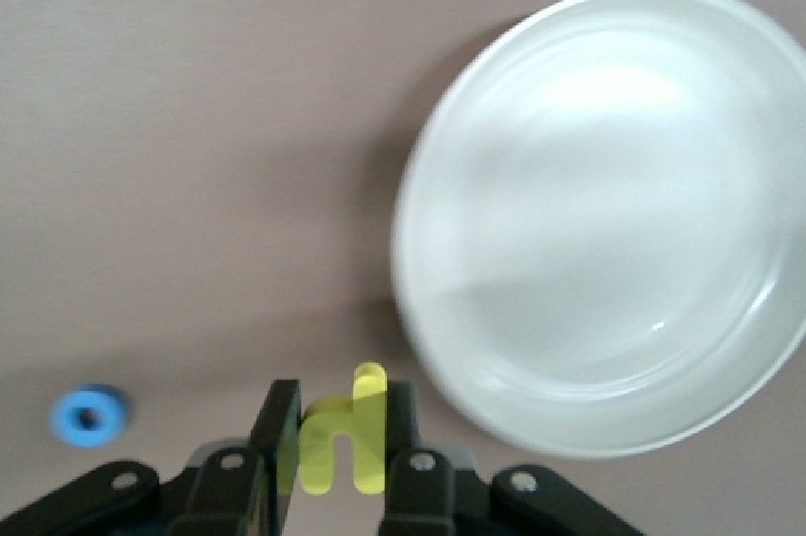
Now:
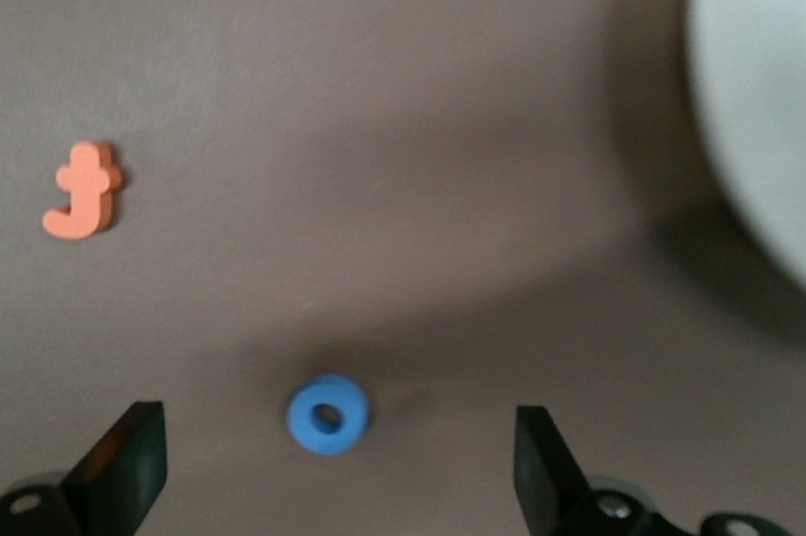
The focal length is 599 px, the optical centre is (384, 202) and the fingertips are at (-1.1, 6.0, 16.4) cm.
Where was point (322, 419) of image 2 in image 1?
[82, 418]
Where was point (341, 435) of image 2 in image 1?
[99, 432]
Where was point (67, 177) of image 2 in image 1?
out of view
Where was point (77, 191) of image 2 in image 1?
out of view
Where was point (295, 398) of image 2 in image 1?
[58, 401]
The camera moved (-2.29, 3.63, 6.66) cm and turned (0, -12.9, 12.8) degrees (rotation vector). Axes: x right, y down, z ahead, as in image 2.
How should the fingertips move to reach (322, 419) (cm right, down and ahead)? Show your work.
In image 1: (82, 418)
Lens distortion: small, but the parallax is too slight for a reliable depth
Depth by eye ~ 19.9 cm
Right of the camera = (x - centre x) * depth / focal length = (322 - 384) * 19.9 / 599 = -2.1 cm
Down from the camera = (y - centre y) * depth / focal length = (419 - 202) * 19.9 / 599 = 7.2 cm
From the fingertips = (right, down, depth) - fingertips = (-2.1, 7.2, 19.9) - (-1.1, 6.0, 16.4) = (-1.0, 1.2, 3.5) cm
If I closed now, would that point be between the fingertips? no
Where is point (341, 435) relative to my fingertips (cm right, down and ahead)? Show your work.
In image 1: (99, 432)
Lens distortion: small, but the parallax is too slight for a reliable depth
Depth by eye ~ 19.4 cm
Right of the camera = (x - centre x) * depth / focal length = (341 - 384) * 19.4 / 599 = -1.4 cm
Down from the camera = (y - centre y) * depth / focal length = (435 - 202) * 19.4 / 599 = 7.5 cm
From the fingertips = (right, down, depth) - fingertips = (-1.4, 7.5, 19.4) - (-1.1, 6.0, 16.4) = (-0.3, 1.5, 3.0) cm
If I closed now, would that point be between the fingertips? no
